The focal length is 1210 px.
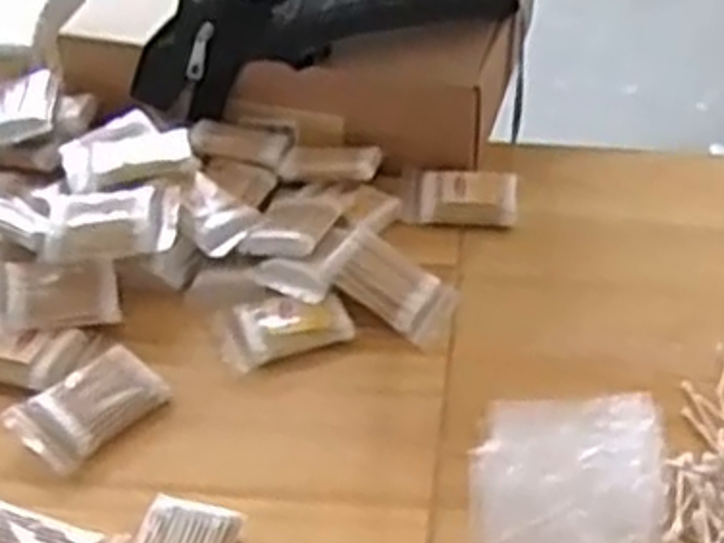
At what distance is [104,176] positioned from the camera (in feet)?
2.915

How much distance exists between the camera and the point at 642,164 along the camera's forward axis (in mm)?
995

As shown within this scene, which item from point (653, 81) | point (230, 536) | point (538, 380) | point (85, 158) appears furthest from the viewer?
point (653, 81)

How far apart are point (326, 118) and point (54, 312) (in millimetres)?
281

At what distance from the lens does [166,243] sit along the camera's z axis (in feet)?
2.749

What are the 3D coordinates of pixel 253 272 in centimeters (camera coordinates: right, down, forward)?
(-7.8, 0.1, 86.7)

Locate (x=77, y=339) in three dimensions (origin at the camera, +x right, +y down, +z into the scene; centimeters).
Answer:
(-19.6, 4.7, 83.9)

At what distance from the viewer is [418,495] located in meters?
0.742

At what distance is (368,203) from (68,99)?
0.274m

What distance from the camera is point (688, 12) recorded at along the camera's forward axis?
92.33 inches

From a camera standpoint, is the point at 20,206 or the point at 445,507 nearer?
the point at 445,507

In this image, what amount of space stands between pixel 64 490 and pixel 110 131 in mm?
316

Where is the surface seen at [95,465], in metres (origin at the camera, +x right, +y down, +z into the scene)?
(-0.167, 0.122, 0.760)

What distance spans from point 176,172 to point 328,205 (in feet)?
0.389

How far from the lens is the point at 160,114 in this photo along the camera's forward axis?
969 mm

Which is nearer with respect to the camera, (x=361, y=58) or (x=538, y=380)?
(x=538, y=380)

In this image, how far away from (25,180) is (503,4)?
0.411 meters

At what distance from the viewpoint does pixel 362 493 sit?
747 mm

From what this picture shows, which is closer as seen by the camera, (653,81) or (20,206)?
(20,206)

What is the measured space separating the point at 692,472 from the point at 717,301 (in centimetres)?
18.9

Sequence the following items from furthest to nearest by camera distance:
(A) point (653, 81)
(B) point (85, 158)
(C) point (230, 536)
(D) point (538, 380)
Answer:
(A) point (653, 81) → (B) point (85, 158) → (D) point (538, 380) → (C) point (230, 536)

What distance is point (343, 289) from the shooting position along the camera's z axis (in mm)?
843

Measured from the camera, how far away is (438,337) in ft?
2.734
